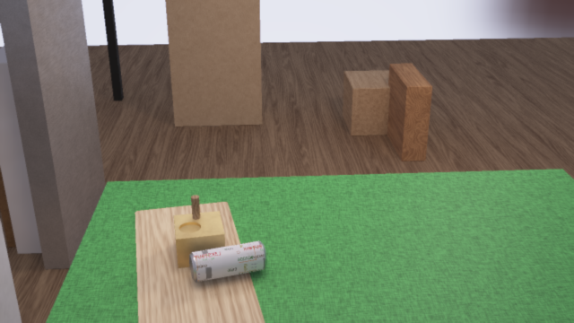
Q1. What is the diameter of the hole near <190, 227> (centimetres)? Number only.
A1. 4.1

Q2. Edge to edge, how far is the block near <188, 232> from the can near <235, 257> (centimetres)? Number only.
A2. 1.0

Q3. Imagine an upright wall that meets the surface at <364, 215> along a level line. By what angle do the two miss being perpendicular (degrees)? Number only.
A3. 0

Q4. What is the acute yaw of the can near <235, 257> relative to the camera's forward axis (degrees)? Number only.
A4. 72

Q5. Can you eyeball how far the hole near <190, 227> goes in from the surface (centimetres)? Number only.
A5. 0.6

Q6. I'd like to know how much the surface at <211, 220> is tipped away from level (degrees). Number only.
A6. 0

